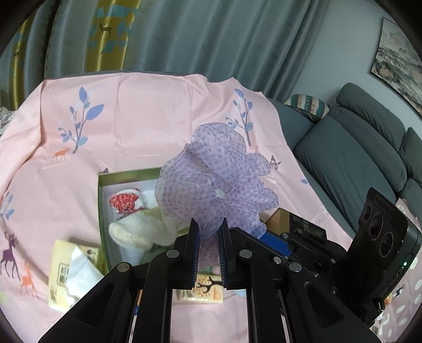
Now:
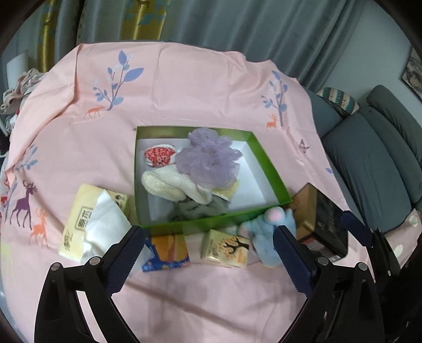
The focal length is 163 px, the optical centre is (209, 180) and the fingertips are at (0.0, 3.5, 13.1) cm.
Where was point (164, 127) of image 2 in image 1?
[124, 172]
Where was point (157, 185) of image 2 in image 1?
[124, 236]
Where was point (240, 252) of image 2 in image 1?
[214, 290]
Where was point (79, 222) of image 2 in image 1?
[59, 278]
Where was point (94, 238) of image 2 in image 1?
[75, 292]
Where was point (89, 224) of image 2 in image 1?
[68, 280]
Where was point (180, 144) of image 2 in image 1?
[144, 186]
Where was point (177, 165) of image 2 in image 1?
[142, 210]
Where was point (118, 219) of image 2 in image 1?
[92, 275]
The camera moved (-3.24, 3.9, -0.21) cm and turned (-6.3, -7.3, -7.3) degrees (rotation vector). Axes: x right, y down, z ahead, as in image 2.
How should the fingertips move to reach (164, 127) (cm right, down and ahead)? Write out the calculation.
Same point in image 1: (124, 172)
Lens distortion: too large to triangulate
Depth by eye ≈ 30.5 cm
Right of the camera ≈ -9.0 cm
Down from the camera ≈ -10.5 cm
Offset = (right, down, depth) − fingertips = (-9.0, -10.5, 30.5) − (0.0, 3.5, 13.1) = (-9.0, -14.0, 17.4) cm
Between the fingers? no
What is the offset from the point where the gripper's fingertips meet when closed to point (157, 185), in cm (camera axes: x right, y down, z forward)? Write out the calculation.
Same point in image 1: (124, 236)
Lens distortion: too large to triangulate
Depth by eye ≈ 24.9 cm
Right of the camera ≈ -8.2 cm
Down from the camera ≈ 0.9 cm
Offset = (right, down, depth) − fingertips = (-8.2, 0.9, 24.9) − (0.0, 3.5, 13.1) = (-8.2, -2.6, 11.8) cm
Between the fingers? no
